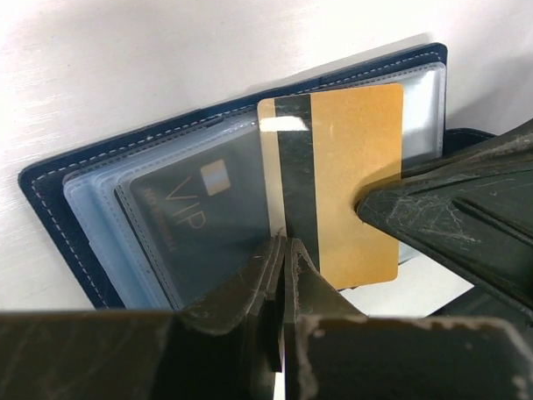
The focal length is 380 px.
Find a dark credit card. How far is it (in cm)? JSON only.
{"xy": [197, 199], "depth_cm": 13.0}
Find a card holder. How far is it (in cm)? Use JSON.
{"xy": [76, 184], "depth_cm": 10.9}
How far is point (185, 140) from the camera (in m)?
0.123
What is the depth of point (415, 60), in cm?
15.4
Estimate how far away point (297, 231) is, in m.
0.151
